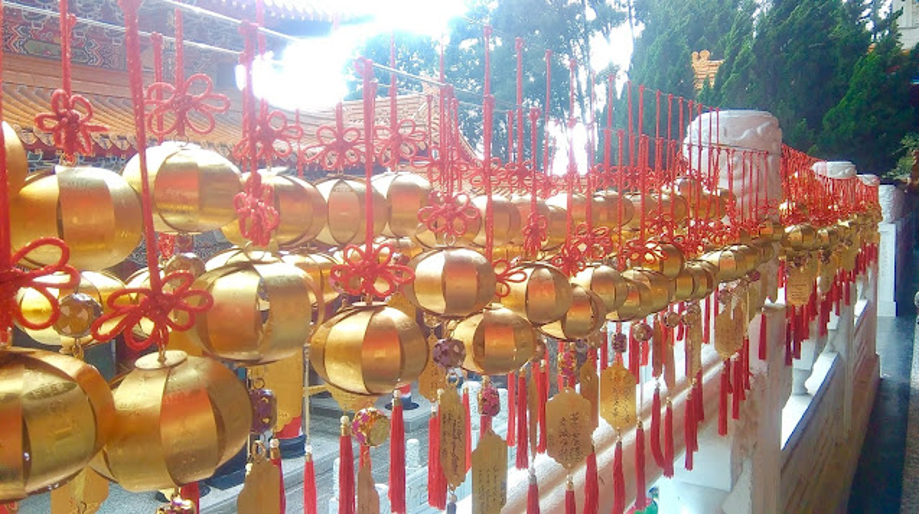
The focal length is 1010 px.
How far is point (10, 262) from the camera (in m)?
0.49
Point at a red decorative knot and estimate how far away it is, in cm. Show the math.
Position in the image: (153, 311)
Opposite edges: (93, 331), (209, 293)
Apparent span = sqrt((209 - 93)**2 + (331 - 293)**2) = 122 px
Physical span ~ 6.7 cm
Distance = focal length * physical span / apparent span = 1010 * 6.7 / 122 = 55.5 cm
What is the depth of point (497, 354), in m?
0.80
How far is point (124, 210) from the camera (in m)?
0.57
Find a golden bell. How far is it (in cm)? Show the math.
Position in the image: (175, 422)
Opposite edges: (104, 475), (235, 376)
Apparent span = sqrt((235 - 104)**2 + (475 - 376)**2) = 164 px
Physical span ~ 8.9 cm
Distance = focal length * physical span / apparent span = 1010 * 8.9 / 164 = 54.8 cm
